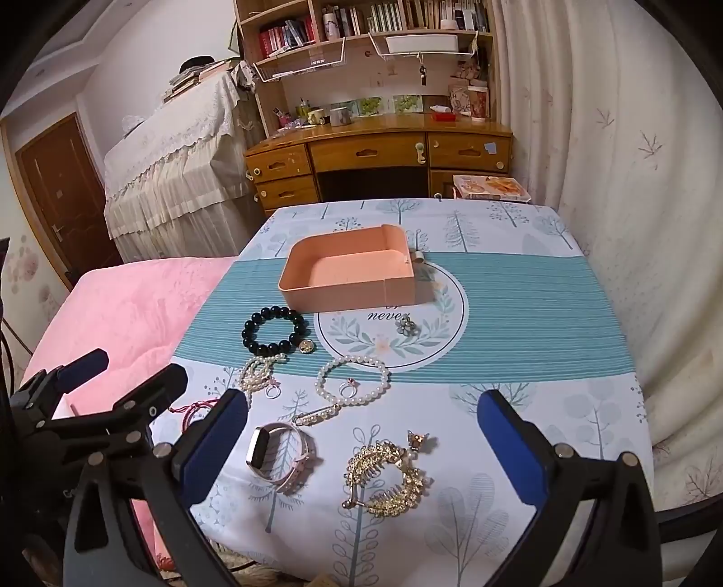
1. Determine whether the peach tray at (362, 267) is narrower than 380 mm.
yes
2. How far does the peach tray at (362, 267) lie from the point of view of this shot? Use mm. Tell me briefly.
Its depth is about 420 mm.
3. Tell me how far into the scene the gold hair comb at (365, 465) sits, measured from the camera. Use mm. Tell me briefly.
Somewhere near 228 mm.
